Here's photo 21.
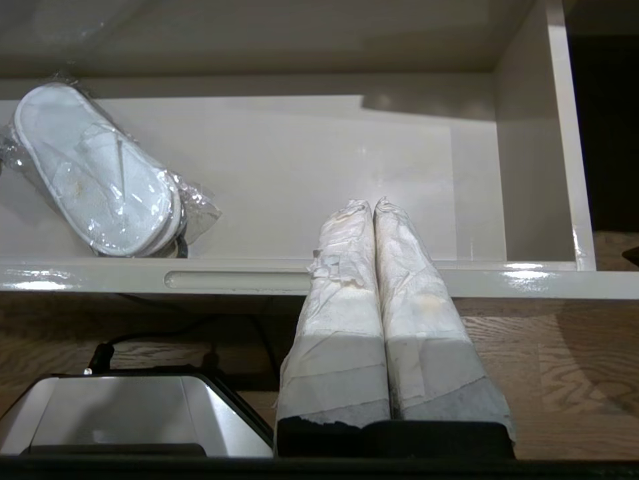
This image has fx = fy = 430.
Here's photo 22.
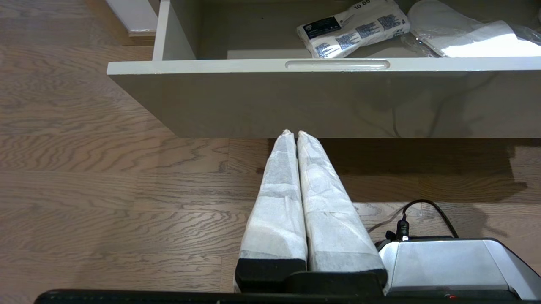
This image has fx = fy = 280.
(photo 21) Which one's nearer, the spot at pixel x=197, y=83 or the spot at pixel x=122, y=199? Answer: The spot at pixel x=122, y=199, I think.
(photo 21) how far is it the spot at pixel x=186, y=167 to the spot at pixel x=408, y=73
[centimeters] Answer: That's roughly 30.3 centimetres.
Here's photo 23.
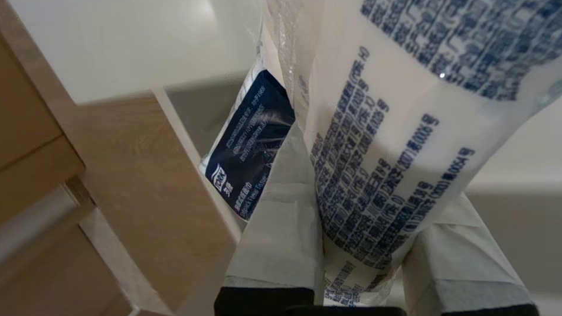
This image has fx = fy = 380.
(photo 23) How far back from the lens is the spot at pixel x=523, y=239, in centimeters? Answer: Maybe 38.2 centimetres.
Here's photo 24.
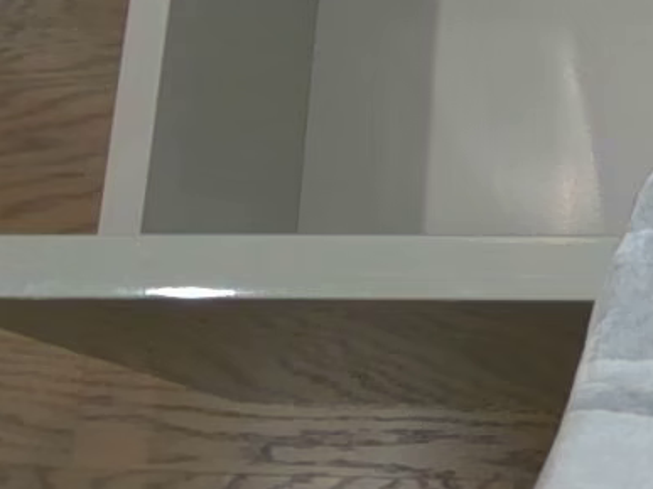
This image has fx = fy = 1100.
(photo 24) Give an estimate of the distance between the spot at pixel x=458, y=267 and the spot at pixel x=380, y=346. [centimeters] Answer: Estimated: 9.8 centimetres.
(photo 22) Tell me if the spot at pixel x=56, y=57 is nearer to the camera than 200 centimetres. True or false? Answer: true
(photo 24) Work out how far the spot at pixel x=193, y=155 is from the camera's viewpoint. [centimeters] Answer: The camera is 44.0 centimetres from the spot at pixel x=193, y=155.
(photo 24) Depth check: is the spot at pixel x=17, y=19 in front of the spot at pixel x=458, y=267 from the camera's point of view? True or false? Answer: false
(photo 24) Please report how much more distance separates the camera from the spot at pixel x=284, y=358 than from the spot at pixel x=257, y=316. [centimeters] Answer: By about 8.6 centimetres.
